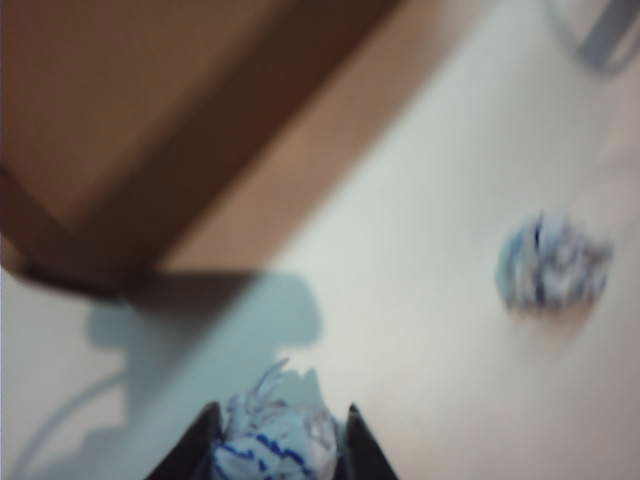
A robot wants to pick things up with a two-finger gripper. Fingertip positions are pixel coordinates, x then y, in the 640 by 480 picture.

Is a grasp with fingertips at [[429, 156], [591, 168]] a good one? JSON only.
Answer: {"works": false, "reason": "misses"}

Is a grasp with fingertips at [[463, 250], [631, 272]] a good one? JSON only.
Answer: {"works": true}

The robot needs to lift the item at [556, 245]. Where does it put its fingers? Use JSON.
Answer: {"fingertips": [[521, 197], [573, 334]]}

